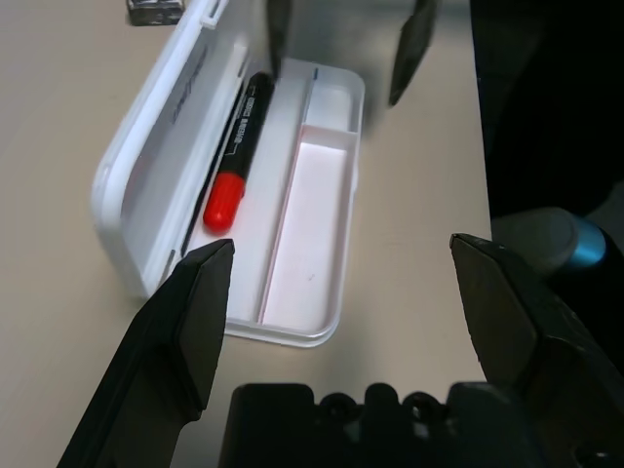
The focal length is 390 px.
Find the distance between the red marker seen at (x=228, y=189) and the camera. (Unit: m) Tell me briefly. The red marker seen at (x=228, y=189) has a depth from the camera of 0.212 meters.
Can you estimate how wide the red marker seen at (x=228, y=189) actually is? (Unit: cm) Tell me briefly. The red marker seen at (x=228, y=189) is roughly 1.6 centimeters across.
